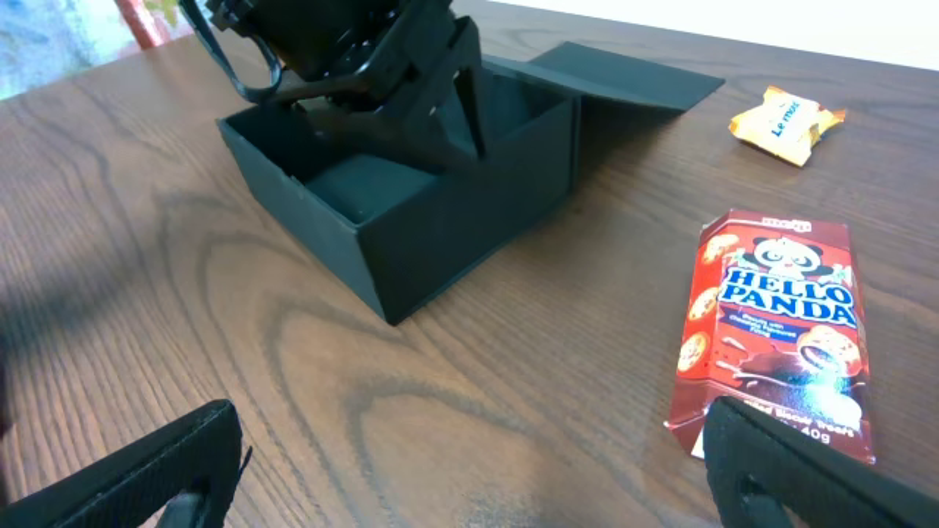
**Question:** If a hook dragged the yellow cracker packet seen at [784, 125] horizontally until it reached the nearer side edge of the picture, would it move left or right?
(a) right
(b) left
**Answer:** a

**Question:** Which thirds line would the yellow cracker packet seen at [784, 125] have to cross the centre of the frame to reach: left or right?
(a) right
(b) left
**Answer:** b

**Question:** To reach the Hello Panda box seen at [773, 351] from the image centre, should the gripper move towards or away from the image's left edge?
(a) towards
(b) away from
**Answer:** b

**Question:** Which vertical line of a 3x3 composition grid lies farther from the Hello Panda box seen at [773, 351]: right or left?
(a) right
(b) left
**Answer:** b

